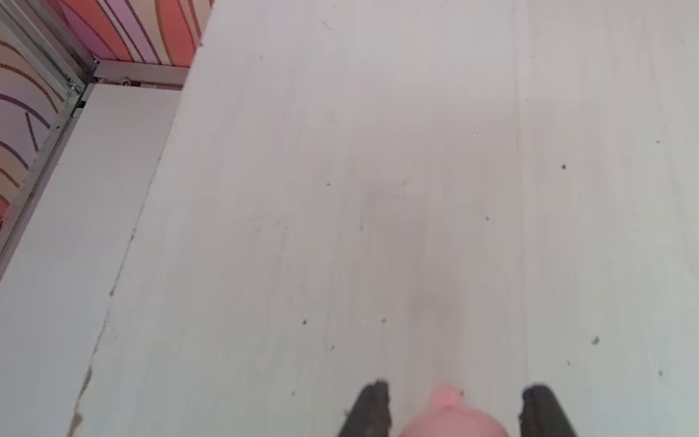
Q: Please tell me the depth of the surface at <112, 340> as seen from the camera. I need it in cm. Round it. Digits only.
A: 14
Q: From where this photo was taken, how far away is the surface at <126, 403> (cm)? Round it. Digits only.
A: 13
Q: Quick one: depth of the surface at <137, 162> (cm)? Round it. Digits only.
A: 57
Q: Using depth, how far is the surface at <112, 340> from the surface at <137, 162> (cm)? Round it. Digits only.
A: 46
